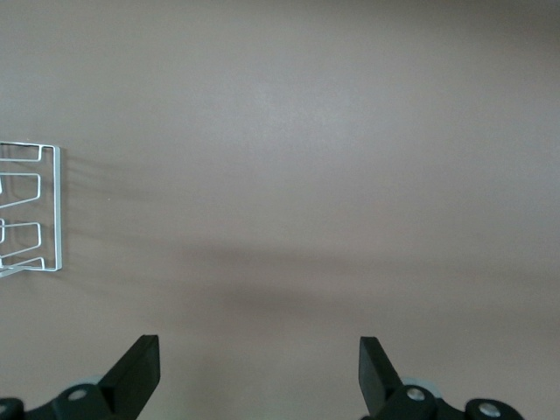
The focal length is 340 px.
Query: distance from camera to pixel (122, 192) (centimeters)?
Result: 60.7 centimeters
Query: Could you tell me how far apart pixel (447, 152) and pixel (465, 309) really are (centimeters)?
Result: 29.0 centimeters
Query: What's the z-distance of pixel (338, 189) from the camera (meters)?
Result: 0.597 meters
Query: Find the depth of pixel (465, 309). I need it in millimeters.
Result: 622 millimeters
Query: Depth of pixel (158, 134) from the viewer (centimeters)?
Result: 59.1 centimeters
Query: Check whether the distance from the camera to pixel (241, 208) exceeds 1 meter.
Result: No
